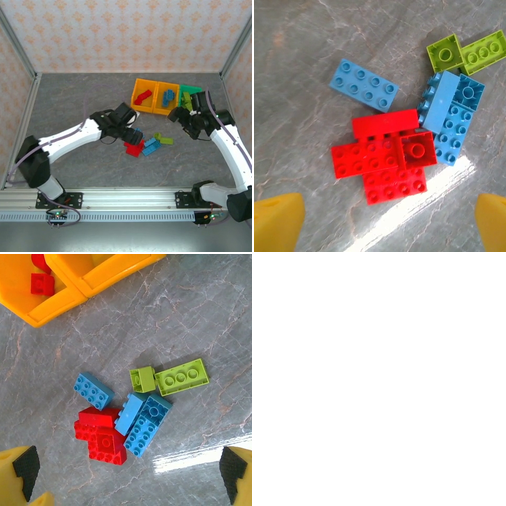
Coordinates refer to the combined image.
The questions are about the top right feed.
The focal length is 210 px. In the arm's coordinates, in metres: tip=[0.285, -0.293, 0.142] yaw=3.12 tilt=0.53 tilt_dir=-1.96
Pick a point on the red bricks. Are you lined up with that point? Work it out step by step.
Red bricks: pixel (378, 162)
Where the gripper would land: (366, 166)
Gap right in the image: about 0.011 m
Gap up in the image: about 0.004 m
Image right, in the arm's axes = (cos(yaw), sin(yaw)) = (cos(3.12), sin(3.12)) = (-1.000, 0.022)
Image up, in the arm's axes = (-sin(yaw), cos(yaw)) = (-0.022, -1.000)
Move = gap right * image right + gap up * image up = 0.011 * (-1.000, 0.022) + 0.004 * (-0.022, -1.000) = (-0.011, -0.004) m
Target = tip + move = (0.285, -0.293) + (-0.011, -0.004) = (0.274, -0.297) m
Length of the move = sqrt((-0.011)^2 + (-0.004)^2) = 0.012 m
Lined up (within 0.02 m)? 0.012 < 0.02, so yes
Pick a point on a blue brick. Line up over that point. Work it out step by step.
Blue brick: pixel (441, 105)
Where the gripper would land: (366, 166)
Gap right in the image: about 0.075 m
Gap up in the image: about 0.061 m
Image right, in the arm's axes = (cos(yaw), sin(yaw)) = (cos(3.12), sin(3.12)) = (-1.000, 0.022)
Image up, in the arm's axes = (-sin(yaw), cos(yaw)) = (-0.022, -1.000)
Move = gap right * image right + gap up * image up = 0.075 * (-1.000, 0.022) + 0.061 * (-0.022, -1.000) = (-0.076, -0.059) m
Target = tip + move = (0.285, -0.293) + (-0.076, -0.059) = (0.209, -0.352) m
Length of the move = sqrt((-0.076)^2 + (-0.059)^2) = 0.096 m
Lined up to begin with (within 0.02 m)? 0.096 >= 0.02, so no
